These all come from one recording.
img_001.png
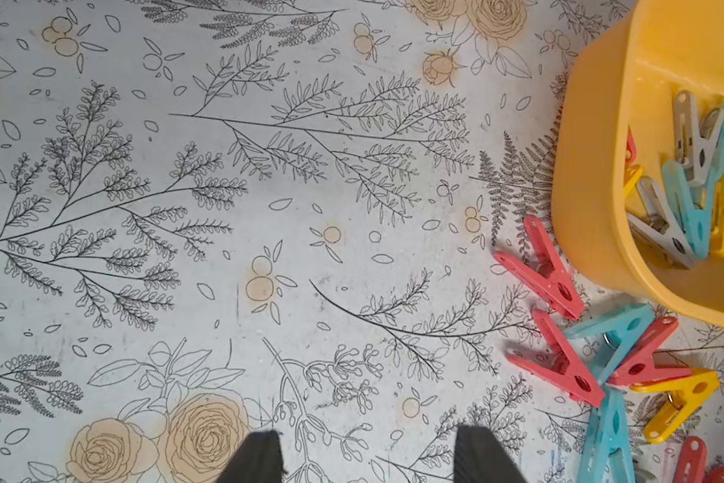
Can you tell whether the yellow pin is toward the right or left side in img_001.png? right
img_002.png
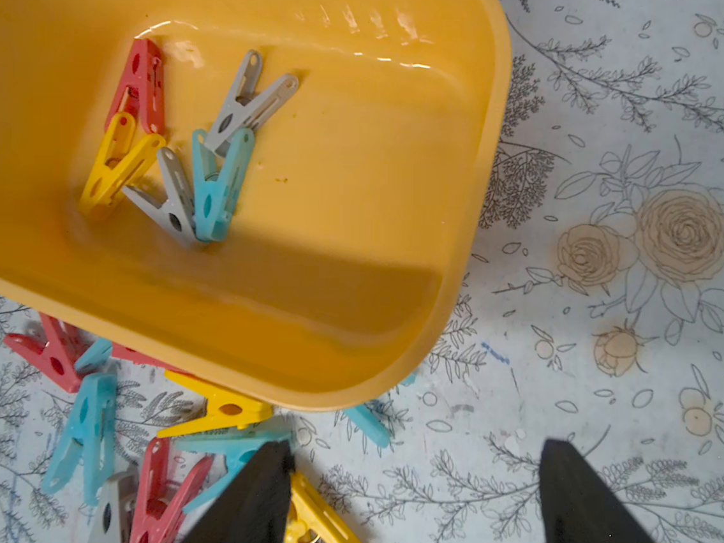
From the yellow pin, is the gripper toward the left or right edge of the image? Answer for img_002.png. right
